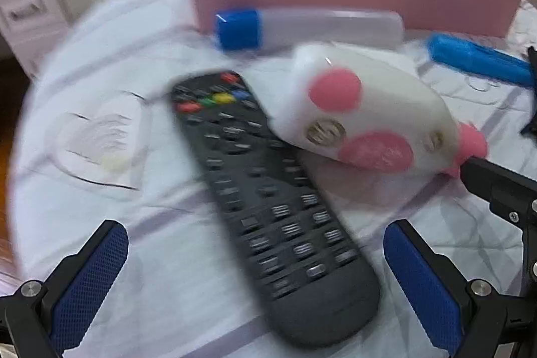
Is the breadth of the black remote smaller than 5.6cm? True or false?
True.

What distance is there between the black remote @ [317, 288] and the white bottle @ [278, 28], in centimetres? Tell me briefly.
I'd say 15.1cm.

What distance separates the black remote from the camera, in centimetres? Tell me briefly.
About 9.1cm.

